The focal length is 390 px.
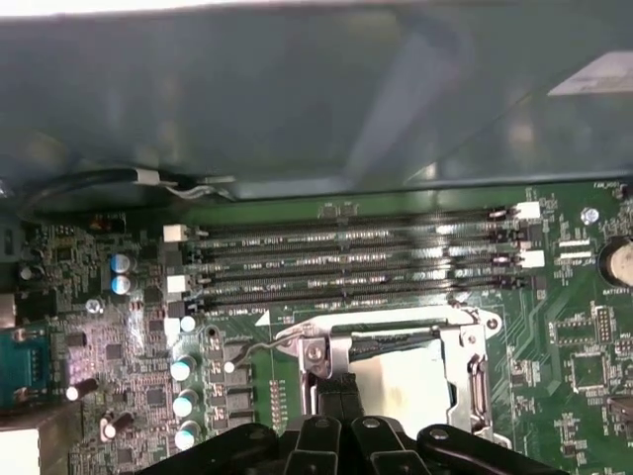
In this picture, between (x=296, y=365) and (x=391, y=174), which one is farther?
(x=296, y=365)

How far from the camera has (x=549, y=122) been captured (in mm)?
98

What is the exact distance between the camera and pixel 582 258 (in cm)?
18.3

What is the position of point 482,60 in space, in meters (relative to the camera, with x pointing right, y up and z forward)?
(0.028, 0.030, 0.066)

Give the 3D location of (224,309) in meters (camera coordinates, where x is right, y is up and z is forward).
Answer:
(-0.040, -0.030, 0.172)

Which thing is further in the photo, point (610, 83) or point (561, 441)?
point (561, 441)

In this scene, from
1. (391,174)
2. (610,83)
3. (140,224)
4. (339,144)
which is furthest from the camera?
(140,224)

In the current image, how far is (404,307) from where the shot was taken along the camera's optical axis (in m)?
0.176

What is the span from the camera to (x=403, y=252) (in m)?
0.177

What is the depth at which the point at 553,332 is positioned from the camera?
0.593ft

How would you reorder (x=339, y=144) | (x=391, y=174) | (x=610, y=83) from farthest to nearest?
1. (x=391, y=174)
2. (x=339, y=144)
3. (x=610, y=83)

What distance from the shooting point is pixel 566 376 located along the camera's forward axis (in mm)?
180

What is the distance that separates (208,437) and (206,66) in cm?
15.8

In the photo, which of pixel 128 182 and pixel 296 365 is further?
pixel 296 365

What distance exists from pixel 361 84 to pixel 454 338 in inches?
5.19

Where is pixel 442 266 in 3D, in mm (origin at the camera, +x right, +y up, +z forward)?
(58, -11, 177)

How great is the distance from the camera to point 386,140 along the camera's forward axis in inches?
4.28

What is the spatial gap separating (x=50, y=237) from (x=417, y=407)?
0.578ft

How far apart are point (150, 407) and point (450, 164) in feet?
0.522

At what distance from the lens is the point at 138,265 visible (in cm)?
17.2

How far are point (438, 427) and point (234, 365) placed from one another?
0.091 metres

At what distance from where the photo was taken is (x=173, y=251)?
0.512ft

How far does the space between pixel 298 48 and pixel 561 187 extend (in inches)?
6.73
